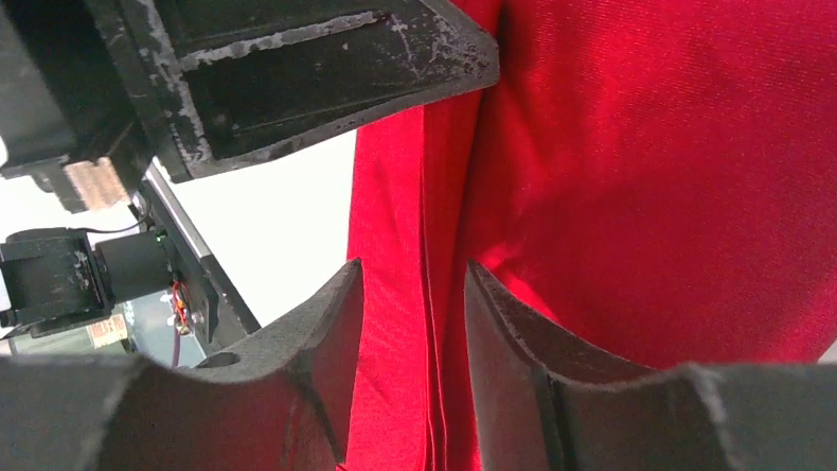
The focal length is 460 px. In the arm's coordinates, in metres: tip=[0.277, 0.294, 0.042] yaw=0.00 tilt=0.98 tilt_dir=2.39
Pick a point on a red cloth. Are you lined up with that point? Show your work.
Red cloth: at (640, 178)
Going straight down, the gripper lands at: (438, 259)
Error right in the image ≈ 0.057 m
Error up in the image ≈ 0.035 m
Image right, in the arm's axes = (cos(yaw), sin(yaw)) = (cos(0.00), sin(0.00)) = (1.000, 0.000)
Image up, in the arm's axes = (-sin(yaw), cos(yaw)) = (0.000, 1.000)
Move = error right × image right + error up × image up = 0.057 × (1.000, 0.000) + 0.035 × (0.000, 1.000) = (0.057, 0.035) m
Target = tip + move = (0.277, 0.294) + (0.057, 0.035) = (0.334, 0.329) m
Distance to move = √(0.057² + 0.035²) = 0.067 m
Lined up (within 0.02 m)? 0.067 ≥ 0.02, so no
